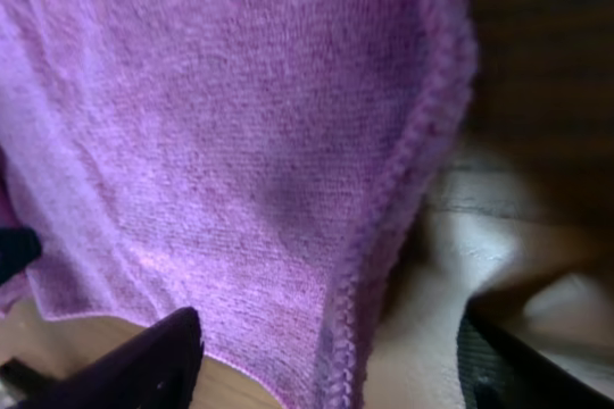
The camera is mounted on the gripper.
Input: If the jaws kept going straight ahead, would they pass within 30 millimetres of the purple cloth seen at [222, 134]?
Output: no
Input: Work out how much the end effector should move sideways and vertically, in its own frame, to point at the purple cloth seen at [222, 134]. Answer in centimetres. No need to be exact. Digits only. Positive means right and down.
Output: -3, -4
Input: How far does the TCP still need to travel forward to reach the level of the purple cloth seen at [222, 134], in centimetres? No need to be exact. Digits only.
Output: 3
